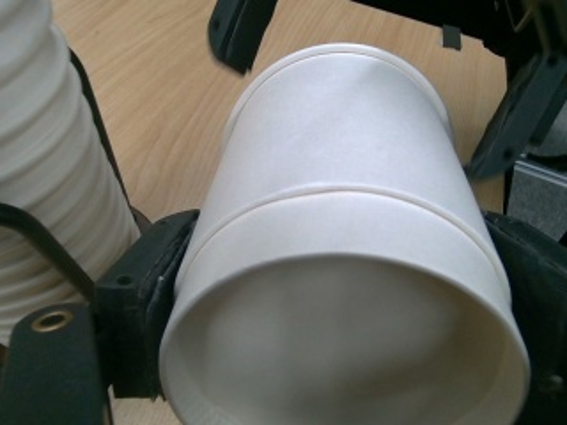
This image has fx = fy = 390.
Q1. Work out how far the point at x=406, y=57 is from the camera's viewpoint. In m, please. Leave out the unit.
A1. 0.389

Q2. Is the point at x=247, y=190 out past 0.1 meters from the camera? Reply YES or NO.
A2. NO

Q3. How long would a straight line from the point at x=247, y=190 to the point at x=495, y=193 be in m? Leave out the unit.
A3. 0.280

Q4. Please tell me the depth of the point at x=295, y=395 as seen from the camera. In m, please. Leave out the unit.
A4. 0.085

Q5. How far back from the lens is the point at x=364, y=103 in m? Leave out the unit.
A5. 0.083

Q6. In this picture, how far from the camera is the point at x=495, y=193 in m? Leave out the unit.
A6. 0.292

